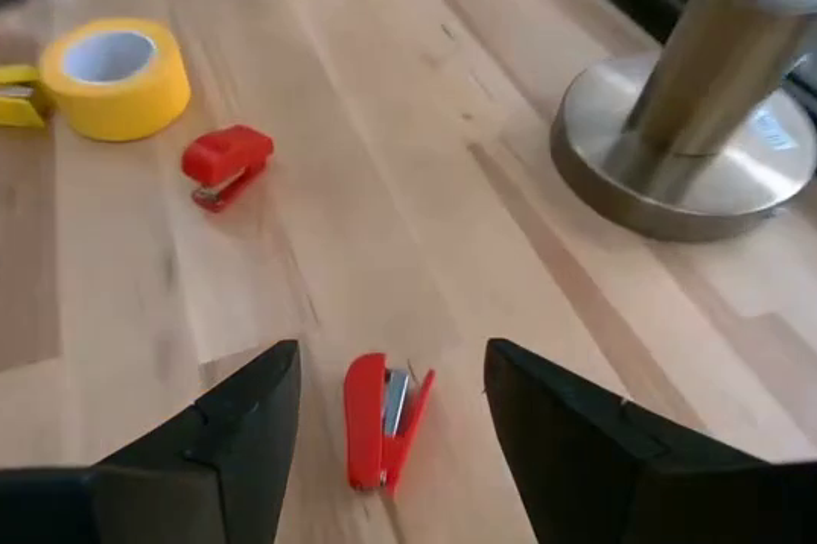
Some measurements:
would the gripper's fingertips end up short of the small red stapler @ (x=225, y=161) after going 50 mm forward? Yes.
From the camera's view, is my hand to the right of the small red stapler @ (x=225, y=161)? Yes.
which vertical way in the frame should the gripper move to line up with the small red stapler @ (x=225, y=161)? Up.
